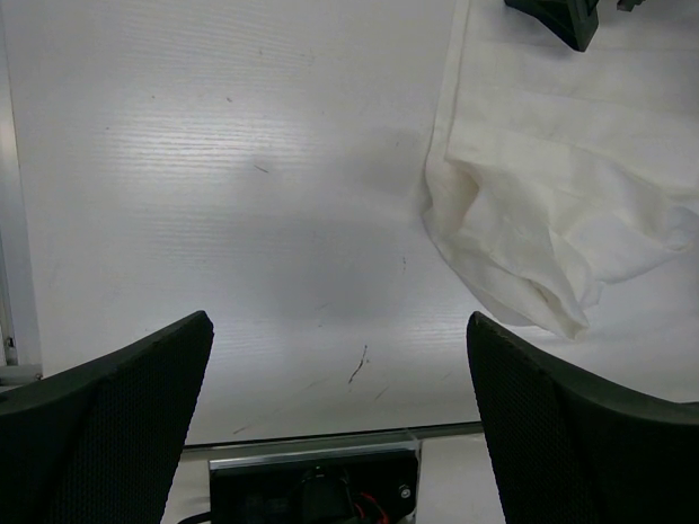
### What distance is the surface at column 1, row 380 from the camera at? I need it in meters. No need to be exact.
0.36 m

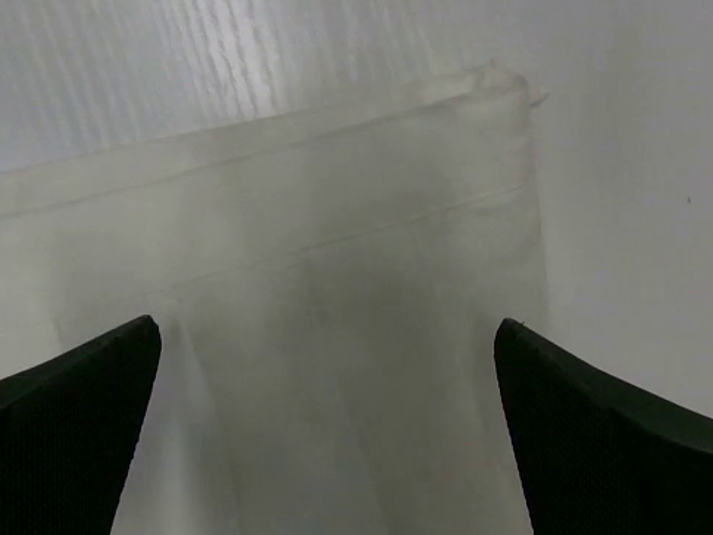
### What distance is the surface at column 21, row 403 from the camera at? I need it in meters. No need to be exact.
0.09 m

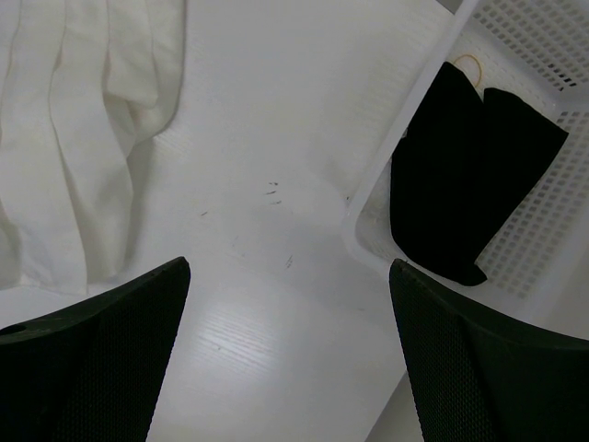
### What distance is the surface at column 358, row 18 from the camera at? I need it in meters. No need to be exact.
0.42 m

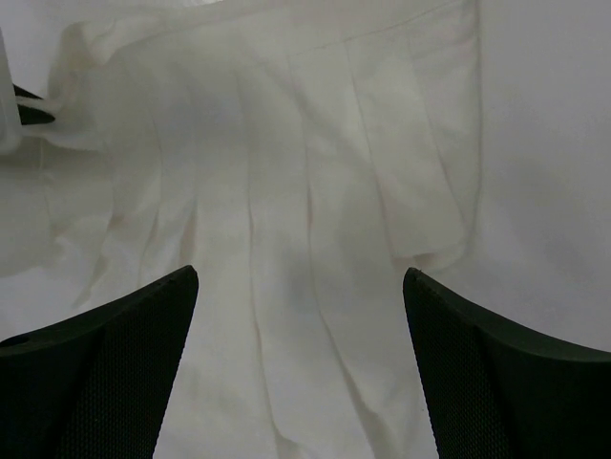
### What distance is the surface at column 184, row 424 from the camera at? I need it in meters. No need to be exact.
0.35 m

